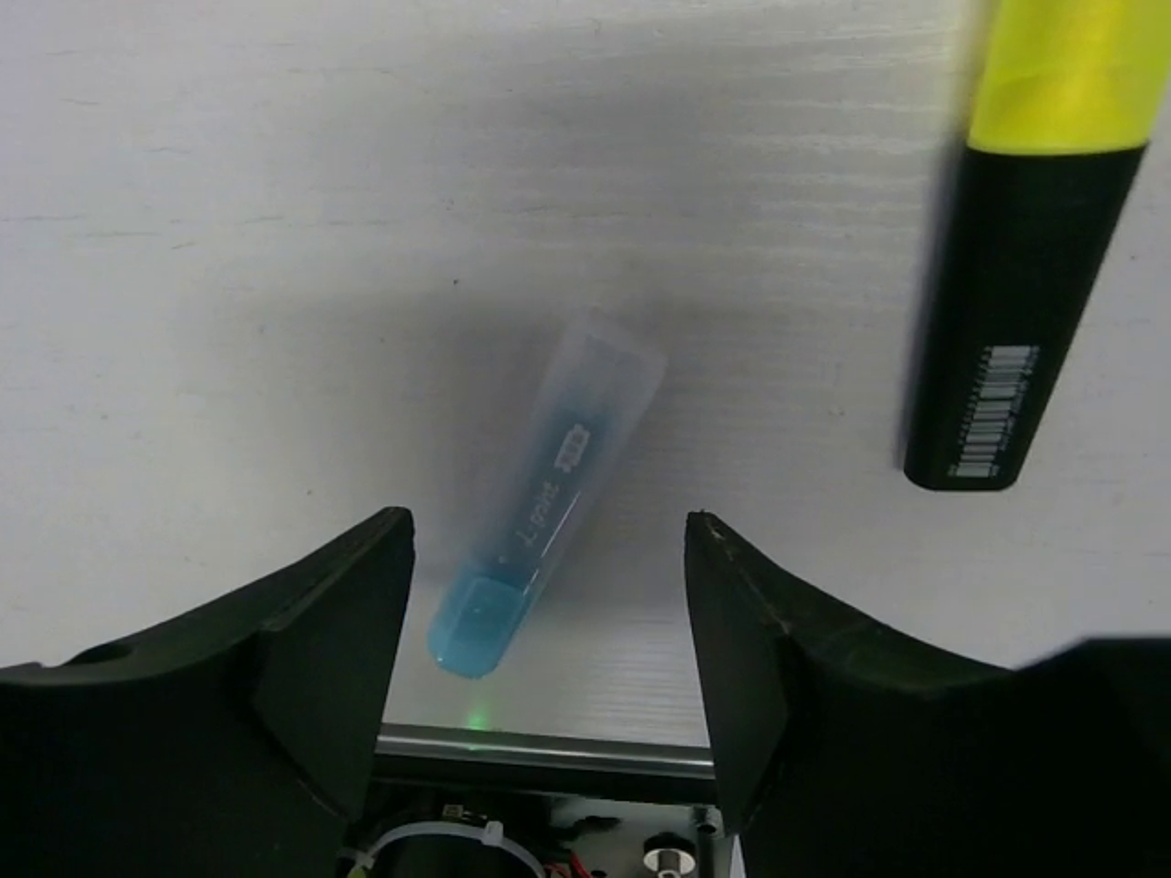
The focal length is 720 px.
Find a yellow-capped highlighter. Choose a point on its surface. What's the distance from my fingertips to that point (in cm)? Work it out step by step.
Where the fingertips would meet: at (545, 526), depth ≈ 14.9 cm
Yellow-capped highlighter: at (1074, 68), depth ≈ 10.9 cm
Ahead = object depth - fingertip depth = 10.9 - 14.9 = -4.0 cm
Right of the fingertips ≈ 8.2 cm
Down from the fingertips ≈ -7.4 cm
Straight-line distance = √(ahead² + right² + down²) = √((-4.0)² + 8.2² + (-7.4)²) = 11.7 cm
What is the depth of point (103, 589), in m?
0.235
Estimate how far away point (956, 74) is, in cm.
12.4
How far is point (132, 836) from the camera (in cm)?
6.2
